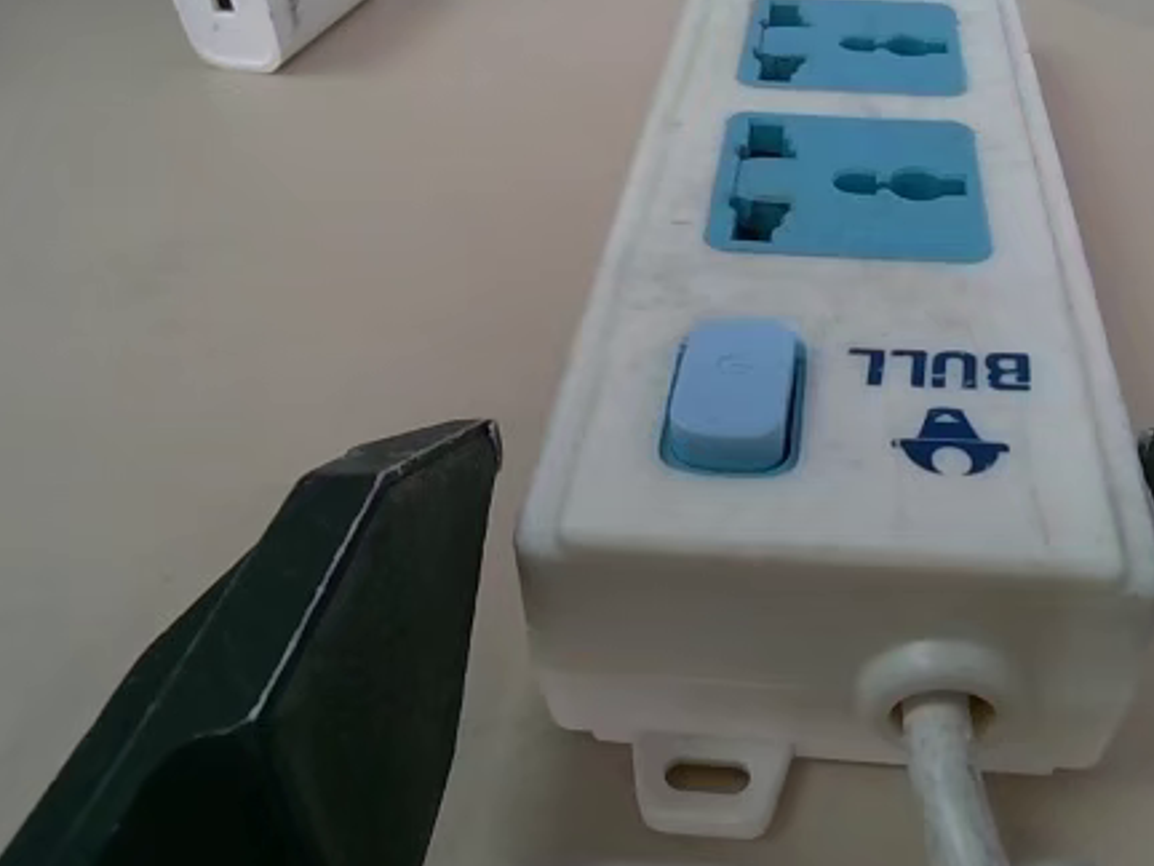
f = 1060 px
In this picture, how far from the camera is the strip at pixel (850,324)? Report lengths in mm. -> 107 millimeters.
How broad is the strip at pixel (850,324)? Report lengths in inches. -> 2.2 inches.
